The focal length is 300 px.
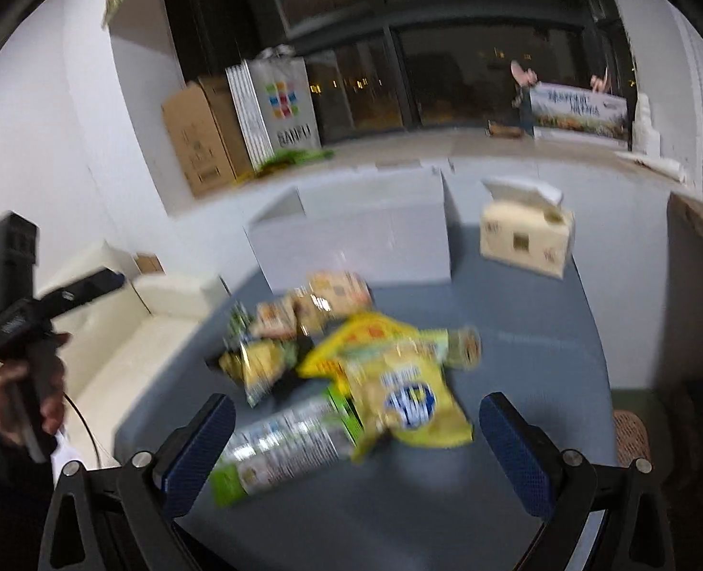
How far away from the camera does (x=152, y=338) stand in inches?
37.83

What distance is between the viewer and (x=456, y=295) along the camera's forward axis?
0.36 metres

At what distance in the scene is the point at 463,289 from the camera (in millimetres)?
367

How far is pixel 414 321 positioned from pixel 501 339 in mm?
105

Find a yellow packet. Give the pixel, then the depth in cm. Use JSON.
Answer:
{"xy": [408, 392], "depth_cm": 20.5}

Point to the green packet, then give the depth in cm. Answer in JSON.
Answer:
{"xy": [283, 450], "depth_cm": 22.0}

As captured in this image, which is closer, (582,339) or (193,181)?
(582,339)

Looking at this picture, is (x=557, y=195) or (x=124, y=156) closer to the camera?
(x=557, y=195)

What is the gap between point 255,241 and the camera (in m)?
0.42

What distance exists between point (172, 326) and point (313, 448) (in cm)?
102.9

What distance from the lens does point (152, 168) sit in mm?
785

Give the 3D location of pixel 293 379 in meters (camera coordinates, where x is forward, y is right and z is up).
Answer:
(0.308, -0.064, -0.103)

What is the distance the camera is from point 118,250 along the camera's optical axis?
44.16 inches

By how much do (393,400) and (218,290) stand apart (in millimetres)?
887

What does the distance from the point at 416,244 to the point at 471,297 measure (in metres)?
0.10

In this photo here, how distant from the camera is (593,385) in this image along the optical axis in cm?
20.0

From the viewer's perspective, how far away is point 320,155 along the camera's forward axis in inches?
30.02

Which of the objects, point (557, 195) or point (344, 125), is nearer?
point (557, 195)

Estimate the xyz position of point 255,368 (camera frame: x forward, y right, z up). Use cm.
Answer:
(26.4, -9.2, -7.9)
